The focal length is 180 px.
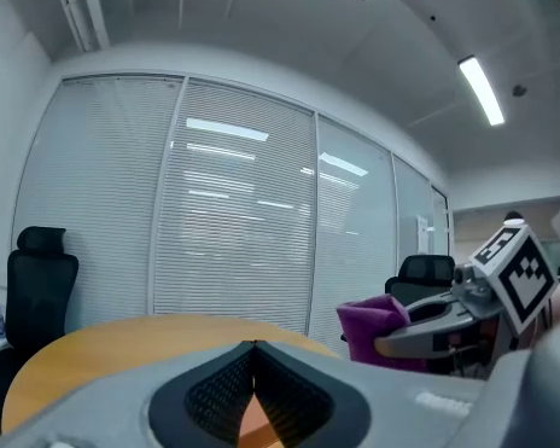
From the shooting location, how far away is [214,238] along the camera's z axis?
3.621ft

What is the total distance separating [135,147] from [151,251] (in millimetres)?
716

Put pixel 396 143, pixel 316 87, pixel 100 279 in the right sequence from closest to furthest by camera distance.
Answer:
pixel 100 279 < pixel 316 87 < pixel 396 143

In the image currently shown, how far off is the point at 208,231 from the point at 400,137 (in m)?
2.873

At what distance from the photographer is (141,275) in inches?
34.97

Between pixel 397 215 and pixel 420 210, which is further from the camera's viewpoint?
pixel 420 210

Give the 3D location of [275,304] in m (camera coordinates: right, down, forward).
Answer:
(-0.022, 0.572, 1.209)

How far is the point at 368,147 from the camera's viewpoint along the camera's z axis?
6.409ft

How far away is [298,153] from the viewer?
1.490 m

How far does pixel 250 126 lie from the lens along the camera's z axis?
134.5 cm

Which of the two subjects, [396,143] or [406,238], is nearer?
[406,238]

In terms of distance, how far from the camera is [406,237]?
2046 mm

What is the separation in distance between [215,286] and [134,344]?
0.630 metres

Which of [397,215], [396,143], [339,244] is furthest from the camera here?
[396,143]

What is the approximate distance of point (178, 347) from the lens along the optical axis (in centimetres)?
49.7

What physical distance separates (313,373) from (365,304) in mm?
137

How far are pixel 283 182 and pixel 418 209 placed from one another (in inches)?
82.85

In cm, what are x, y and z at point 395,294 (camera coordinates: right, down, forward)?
(78.5, 44.2, 107.7)

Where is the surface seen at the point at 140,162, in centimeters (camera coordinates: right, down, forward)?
(-88.7, -43.5, 98.2)

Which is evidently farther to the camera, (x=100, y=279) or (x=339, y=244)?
(x=339, y=244)

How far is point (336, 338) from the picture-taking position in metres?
1.386

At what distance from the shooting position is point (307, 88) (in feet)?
5.599

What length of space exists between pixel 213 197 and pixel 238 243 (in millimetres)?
345
